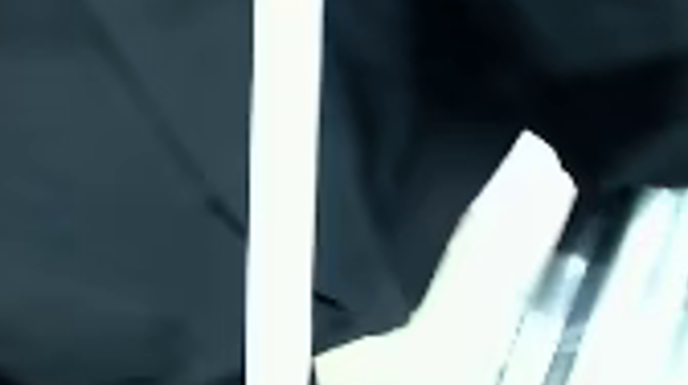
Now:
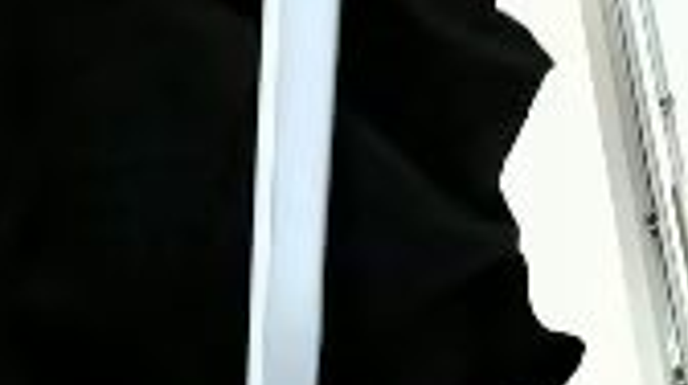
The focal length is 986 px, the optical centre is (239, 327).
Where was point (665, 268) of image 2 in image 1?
out of view
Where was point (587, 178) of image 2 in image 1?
out of view
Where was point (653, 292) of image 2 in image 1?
out of view
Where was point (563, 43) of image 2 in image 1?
out of view
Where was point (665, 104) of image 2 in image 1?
out of view
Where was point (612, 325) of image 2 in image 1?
out of view
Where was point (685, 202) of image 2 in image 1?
out of view
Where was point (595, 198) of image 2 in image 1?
out of view
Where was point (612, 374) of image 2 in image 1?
out of view
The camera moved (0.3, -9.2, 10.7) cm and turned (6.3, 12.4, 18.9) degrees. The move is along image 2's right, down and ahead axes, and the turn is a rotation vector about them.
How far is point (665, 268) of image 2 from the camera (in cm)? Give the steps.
In image 1: out of view, so can't triangulate
Depth ≈ 39.6 cm
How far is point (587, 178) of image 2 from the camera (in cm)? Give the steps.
In image 1: out of view, so can't triangulate
Depth ≈ 40.4 cm
